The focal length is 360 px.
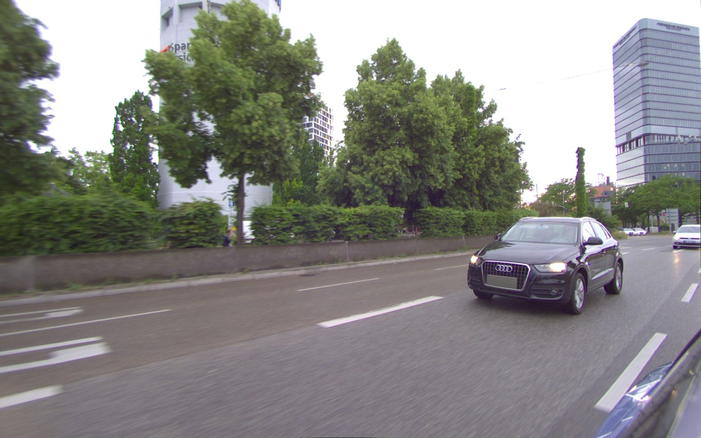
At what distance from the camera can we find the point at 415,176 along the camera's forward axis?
2317 centimetres

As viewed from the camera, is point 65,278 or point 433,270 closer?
point 65,278

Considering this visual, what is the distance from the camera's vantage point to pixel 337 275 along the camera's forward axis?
38.1ft

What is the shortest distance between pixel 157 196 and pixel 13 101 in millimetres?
38466

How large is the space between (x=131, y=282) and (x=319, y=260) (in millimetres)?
6503

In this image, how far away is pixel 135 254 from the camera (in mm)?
9970

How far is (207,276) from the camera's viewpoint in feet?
35.6

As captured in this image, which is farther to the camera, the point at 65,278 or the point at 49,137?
the point at 49,137

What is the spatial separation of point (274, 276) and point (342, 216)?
17.8 ft

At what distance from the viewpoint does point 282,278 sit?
11.4m

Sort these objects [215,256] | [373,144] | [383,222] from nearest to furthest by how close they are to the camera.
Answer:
[215,256] → [383,222] → [373,144]

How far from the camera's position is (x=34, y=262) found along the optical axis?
8575mm

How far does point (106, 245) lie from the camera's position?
393 inches

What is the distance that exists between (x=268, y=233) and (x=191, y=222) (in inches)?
107

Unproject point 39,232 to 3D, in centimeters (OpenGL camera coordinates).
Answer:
(-767, -43, -908)

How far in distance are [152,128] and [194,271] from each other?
5.53m

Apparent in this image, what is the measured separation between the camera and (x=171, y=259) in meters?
10.6

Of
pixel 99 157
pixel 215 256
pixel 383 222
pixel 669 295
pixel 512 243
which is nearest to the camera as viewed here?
pixel 512 243

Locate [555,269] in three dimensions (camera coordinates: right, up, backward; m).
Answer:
(3.33, -0.84, -5.75)

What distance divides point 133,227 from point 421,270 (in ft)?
29.1

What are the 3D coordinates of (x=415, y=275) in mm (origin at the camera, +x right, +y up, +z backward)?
(2063, -1727, -10724)

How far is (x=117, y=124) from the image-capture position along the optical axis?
136 feet

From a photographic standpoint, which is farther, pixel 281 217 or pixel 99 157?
pixel 99 157
